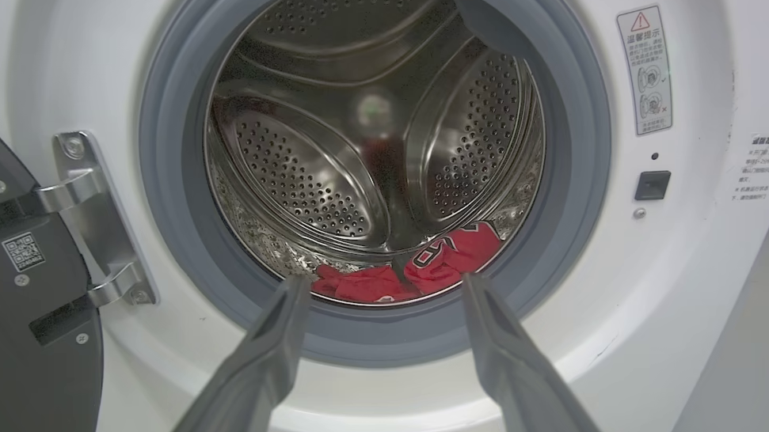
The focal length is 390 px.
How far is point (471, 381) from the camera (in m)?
0.389
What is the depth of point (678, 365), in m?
0.362
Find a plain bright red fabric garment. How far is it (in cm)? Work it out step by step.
Location: (464, 248)
Endpoints: (411, 282), (494, 230)
Apparent span = √((494 - 411)² + (282 - 230)²) = 98 px
Actual span ≈ 12.5 cm
Distance from the camera = focal length · actual span / apparent span = 390 · 12.5 / 98 = 49.7 cm
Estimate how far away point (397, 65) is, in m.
0.586
